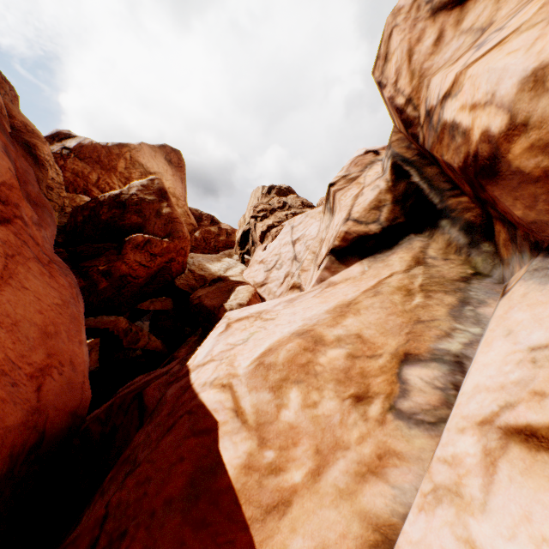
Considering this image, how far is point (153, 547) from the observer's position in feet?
11.5

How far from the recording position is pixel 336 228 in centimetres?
837

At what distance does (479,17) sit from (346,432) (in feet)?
25.3

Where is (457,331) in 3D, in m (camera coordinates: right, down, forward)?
(3.19, 0.99, 4.78)

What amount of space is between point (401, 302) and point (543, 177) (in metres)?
2.94

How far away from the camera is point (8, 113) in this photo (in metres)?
22.3

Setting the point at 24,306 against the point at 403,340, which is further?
the point at 24,306

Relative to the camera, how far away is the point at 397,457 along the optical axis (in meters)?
3.59

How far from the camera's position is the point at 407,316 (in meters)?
5.23

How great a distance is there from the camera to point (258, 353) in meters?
5.41

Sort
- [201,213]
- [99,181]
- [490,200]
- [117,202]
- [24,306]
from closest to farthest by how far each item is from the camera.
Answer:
[490,200], [24,306], [117,202], [99,181], [201,213]

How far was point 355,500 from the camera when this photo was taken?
336 centimetres

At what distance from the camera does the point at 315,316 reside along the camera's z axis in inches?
232

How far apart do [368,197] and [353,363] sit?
4.98 m

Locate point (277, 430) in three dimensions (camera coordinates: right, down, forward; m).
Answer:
(0.05, 2.36, 4.16)

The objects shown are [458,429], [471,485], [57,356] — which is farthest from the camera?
[57,356]

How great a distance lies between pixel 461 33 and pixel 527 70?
3574 mm

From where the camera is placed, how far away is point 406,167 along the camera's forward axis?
7.81 metres

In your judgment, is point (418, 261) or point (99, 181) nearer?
point (418, 261)

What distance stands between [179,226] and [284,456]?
24.4 metres

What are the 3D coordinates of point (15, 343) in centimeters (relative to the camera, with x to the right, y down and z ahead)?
(-584, 155, 618)

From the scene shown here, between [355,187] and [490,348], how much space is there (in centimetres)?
742

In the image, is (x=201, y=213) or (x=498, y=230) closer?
(x=498, y=230)
